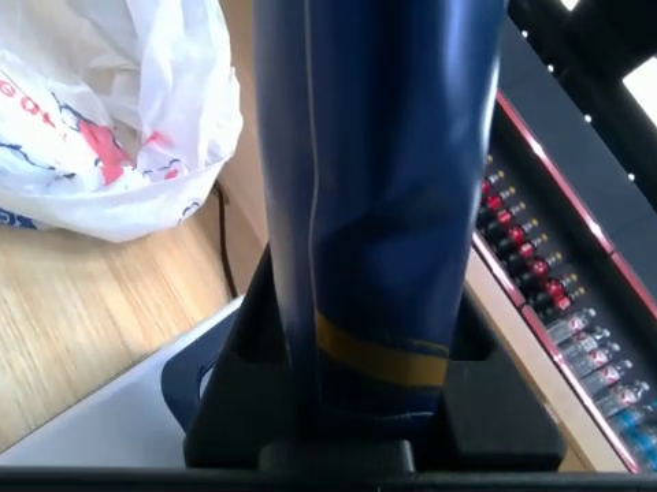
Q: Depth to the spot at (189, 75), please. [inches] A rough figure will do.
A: 13 inches.
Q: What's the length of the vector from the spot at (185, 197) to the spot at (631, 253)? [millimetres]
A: 1995 millimetres.
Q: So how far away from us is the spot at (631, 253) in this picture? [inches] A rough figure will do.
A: 71 inches.
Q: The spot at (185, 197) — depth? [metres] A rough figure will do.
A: 0.27 metres.
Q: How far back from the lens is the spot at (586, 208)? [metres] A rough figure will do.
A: 1.82 metres.
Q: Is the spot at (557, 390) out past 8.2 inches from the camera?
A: Yep.
